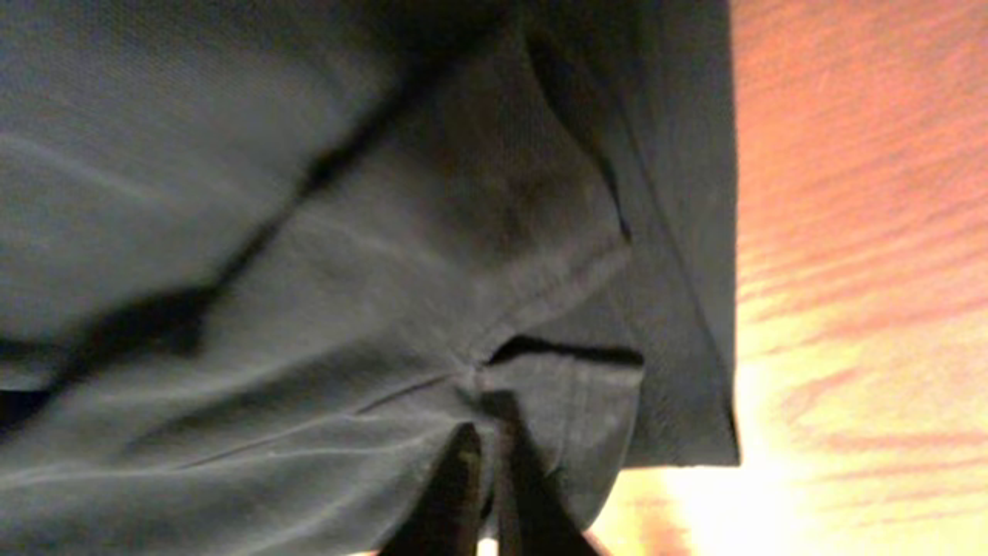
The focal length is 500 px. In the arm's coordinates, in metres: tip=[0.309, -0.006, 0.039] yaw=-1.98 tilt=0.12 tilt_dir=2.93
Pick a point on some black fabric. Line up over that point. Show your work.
Black fabric: at (269, 303)
Going straight down, the gripper lands at: (485, 304)
Offset right in the picture ≈ -0.059 m
Offset up in the picture ≈ 0.001 m
Picture right, in the arm's axes = (cos(yaw), sin(yaw)) = (cos(-1.98), sin(-1.98)) = (-0.398, -0.917)
Picture up, in the arm's axes = (-sin(yaw), cos(yaw)) = (0.917, -0.398)
Move = offset right · picture right + offset up · picture up = -0.059 · (-0.398, -0.917) + 0.001 · (0.917, -0.398) = (0.024, 0.054) m
New position = tip + move = (0.309, -0.006) + (0.024, 0.054) = (0.333, 0.048) m
Length of the move = √(0.024² + 0.054²) = 0.059 m
Lined up before the move (within 0.02 m)? 0.059 ≥ 0.02, so no
